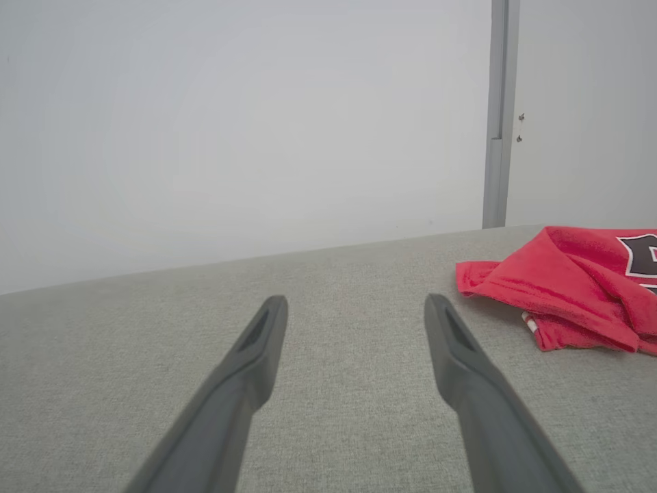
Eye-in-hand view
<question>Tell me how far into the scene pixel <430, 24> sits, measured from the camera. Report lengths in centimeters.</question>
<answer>50.3cm</answer>
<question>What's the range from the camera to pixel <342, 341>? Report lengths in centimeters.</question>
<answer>29.1cm</answer>
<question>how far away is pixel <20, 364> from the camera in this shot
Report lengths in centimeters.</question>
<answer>34.1cm</answer>
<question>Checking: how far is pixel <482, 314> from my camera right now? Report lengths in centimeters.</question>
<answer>29.4cm</answer>
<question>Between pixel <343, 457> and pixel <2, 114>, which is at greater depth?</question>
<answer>Pixel <2, 114></answer>
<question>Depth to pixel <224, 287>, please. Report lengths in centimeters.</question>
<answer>41.1cm</answer>
